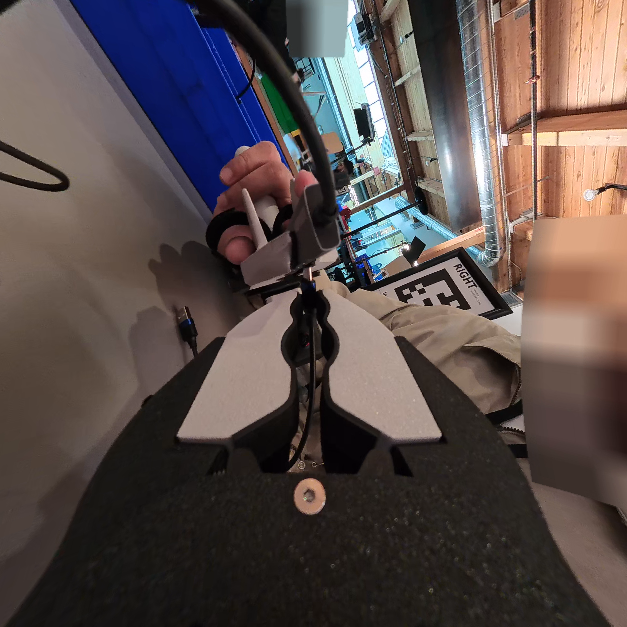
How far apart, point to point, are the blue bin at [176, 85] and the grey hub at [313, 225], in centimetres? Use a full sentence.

The segment joining the blue bin at [176, 85] and the grey hub at [313, 225] has a length of 32.6 centimetres.

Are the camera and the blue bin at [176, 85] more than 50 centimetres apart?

No

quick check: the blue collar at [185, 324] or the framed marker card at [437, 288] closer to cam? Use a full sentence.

Looking at the blue collar at [185, 324] and the framed marker card at [437, 288], the camera sits closer to the blue collar.

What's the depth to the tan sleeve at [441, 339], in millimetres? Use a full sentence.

The tan sleeve at [441, 339] lies at roughly 435 millimetres from the camera.

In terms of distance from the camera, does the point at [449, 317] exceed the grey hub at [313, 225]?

Yes

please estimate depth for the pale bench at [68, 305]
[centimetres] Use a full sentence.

The z-distance from the camera to the pale bench at [68, 305] is 15.2 centimetres.

